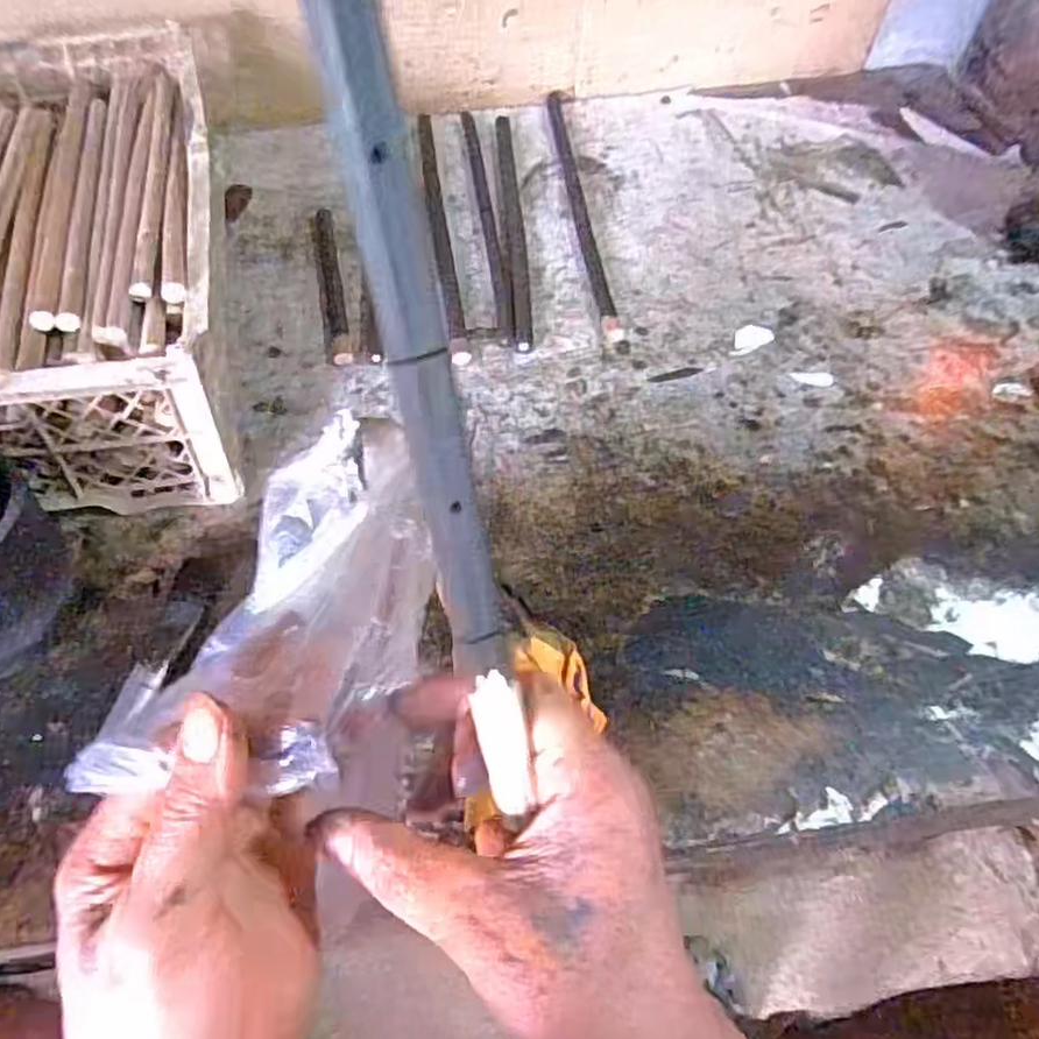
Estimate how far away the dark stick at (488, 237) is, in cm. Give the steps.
Edge pixels: (472, 113), (505, 342)
Actual size ~ 21.2 cm
Size in pixels = sqrt((505 - 472)**2 + (342 - 113)**2) = 231 px
Focal length ~ 790 px
Distance from the camera = focal length * actual size / size in pixels = 790 * 21.2 / 231 = 72.5 cm
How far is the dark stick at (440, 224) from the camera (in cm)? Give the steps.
Edge pixels: (420, 114), (463, 365)
Actual size ~ 23.3 cm
Size in pixels = sqrt((463 - 420)**2 + (365 - 114)**2) = 255 px
Distance from the camera = focal length * actual size / size in pixels = 790 * 23.3 / 255 = 72.2 cm
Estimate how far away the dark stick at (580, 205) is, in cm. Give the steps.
Edge pixels: (548, 93), (617, 347)
Actual size ~ 24.6 cm
Size in pixels = sqrt((617 - 548)**2 + (347 - 93)**2) = 263 px
Distance from the camera = focal length * actual size / size in pixels = 790 * 24.6 / 263 = 73.9 cm
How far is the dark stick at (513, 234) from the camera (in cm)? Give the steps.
Edge pixels: (503, 116), (525, 352)
Actual size ~ 21.7 cm
Size in pixels = sqrt((525 - 503)**2 + (352 - 116)**2) = 237 px
Distance from the camera = focal length * actual size / size in pixels = 790 * 21.7 / 237 = 72.3 cm
